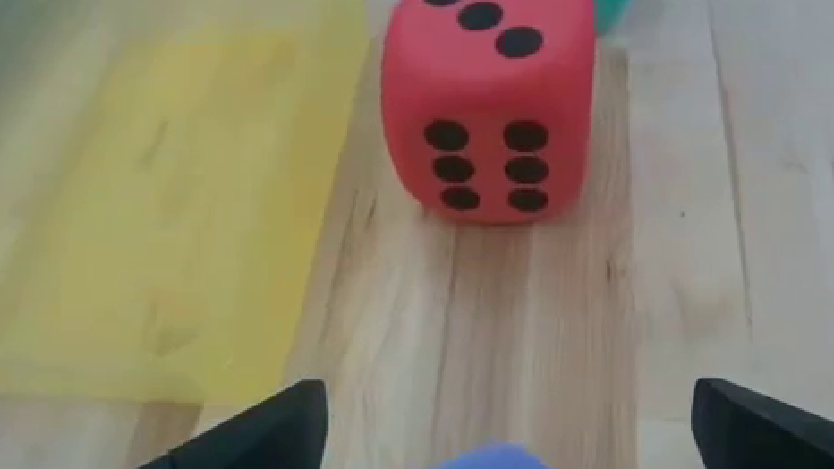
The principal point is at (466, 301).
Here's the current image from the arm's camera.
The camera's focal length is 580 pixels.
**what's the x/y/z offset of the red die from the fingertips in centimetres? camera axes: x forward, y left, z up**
(9.4, 0.1, 11.0)

